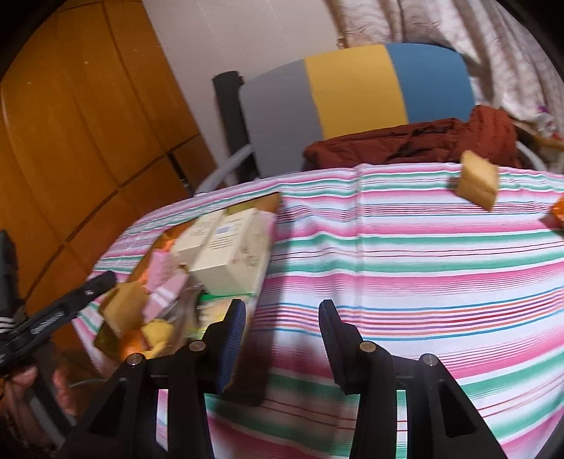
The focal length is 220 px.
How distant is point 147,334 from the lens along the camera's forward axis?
18.4 centimetres

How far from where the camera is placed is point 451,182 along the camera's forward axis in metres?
0.28

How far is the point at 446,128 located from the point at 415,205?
648mm

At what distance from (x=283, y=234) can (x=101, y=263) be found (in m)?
0.74

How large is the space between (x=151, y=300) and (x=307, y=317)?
8.03 inches

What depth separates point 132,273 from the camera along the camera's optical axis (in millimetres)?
322

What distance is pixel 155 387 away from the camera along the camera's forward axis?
0.06 meters

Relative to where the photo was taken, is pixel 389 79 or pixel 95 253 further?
pixel 95 253

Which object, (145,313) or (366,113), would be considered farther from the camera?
(366,113)

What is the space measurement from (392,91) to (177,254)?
942mm

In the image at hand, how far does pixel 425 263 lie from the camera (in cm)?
19.8

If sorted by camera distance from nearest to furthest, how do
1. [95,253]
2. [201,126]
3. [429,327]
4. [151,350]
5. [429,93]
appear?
[429,327] < [151,350] < [429,93] < [95,253] < [201,126]

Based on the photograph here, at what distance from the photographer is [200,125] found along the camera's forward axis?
1302mm

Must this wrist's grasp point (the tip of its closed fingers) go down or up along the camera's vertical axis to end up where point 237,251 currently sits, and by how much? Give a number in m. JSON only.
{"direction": "up", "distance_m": 0.033}

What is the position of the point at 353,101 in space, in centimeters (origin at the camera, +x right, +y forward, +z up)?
(30.1, 71.5, 60.6)

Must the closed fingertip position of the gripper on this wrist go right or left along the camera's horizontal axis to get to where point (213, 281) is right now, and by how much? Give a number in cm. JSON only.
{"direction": "left", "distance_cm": 6.5}

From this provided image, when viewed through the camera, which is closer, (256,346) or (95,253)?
(256,346)

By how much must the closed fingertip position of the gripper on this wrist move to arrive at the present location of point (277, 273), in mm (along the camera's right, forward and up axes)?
(-5, 137, 5)

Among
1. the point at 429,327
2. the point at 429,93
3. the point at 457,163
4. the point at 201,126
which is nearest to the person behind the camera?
the point at 429,327

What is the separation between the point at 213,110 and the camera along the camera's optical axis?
1202 millimetres

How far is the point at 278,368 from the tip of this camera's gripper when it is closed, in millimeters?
86

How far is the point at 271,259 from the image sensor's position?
0.29 metres

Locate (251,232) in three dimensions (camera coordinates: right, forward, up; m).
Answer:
(-0.031, 0.231, 0.017)

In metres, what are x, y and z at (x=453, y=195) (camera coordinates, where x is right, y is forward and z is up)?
(0.277, 0.257, 0.083)

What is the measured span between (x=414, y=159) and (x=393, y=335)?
68.4 cm

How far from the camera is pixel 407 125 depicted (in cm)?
66.2

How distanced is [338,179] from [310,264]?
0.749 feet
